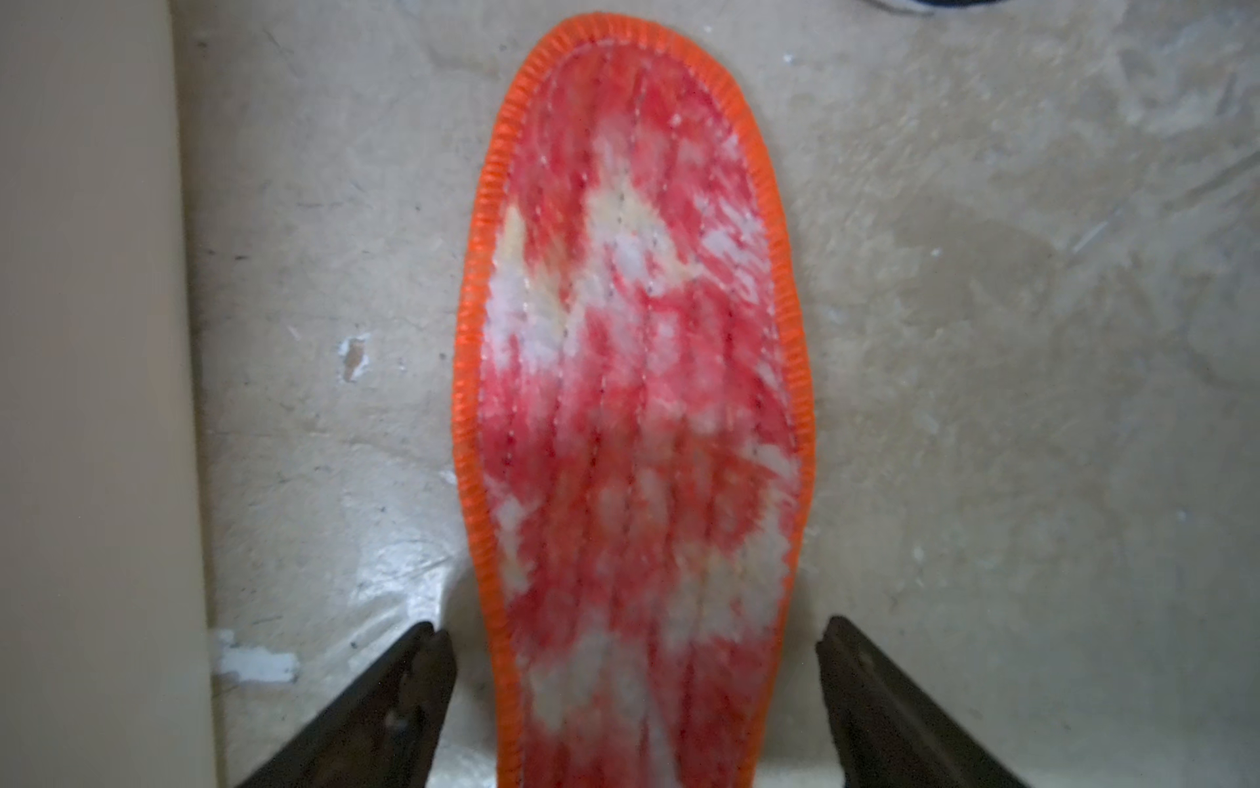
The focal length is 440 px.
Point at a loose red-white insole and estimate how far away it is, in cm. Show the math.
Pixel: (634, 383)
Opposite edges: (477, 414), (790, 414)
Apparent size = 790 - 477 = 313 px
Actual size ~ 6.4 cm
Distance = focal length * actual size / apparent size = 440 * 6.4 / 313 = 9.0 cm
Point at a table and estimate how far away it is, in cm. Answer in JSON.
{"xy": [988, 410], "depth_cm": 10.0}
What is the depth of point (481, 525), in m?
0.09
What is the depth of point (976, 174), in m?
0.10
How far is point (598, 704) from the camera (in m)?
0.09
